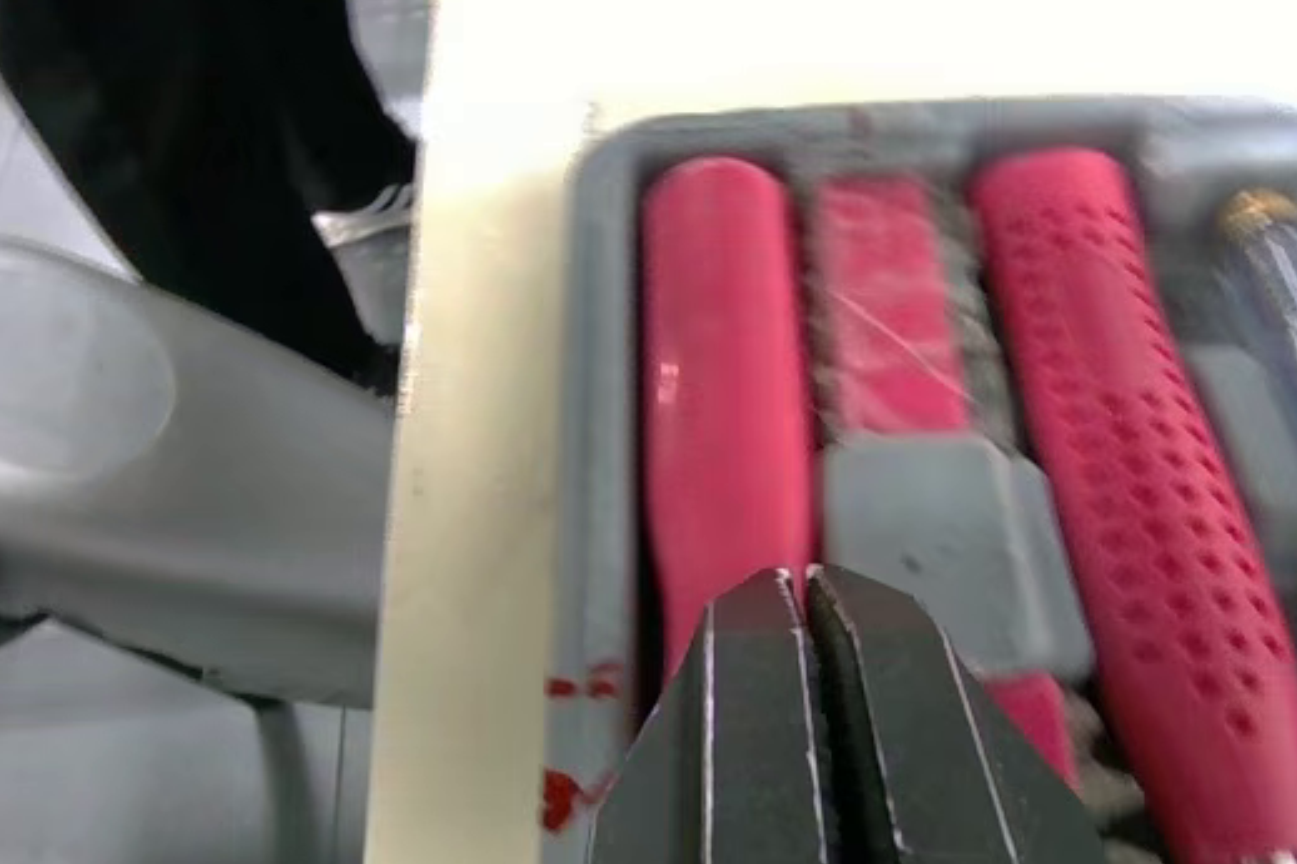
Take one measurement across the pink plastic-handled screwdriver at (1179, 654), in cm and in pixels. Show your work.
Real size ≈ 2.1 cm
Opposite edges: (1099, 676), (1285, 626)
Size in pixels = √((1285 − 1099)² + (676 − 626)²) = 193 px
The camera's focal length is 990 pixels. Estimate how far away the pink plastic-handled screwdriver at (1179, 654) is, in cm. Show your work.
Distance from the camera = focal length × real size ÷ size in pixels = 990 × 2.1 ÷ 193 = 10.8 cm
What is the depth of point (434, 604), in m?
0.137
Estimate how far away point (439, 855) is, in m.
0.121
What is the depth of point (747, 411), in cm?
12.1
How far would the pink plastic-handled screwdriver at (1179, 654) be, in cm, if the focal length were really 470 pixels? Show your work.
Distance from the camera = focal length × real size ÷ size in pixels = 470 × 2.1 ÷ 193 = 5.1 cm
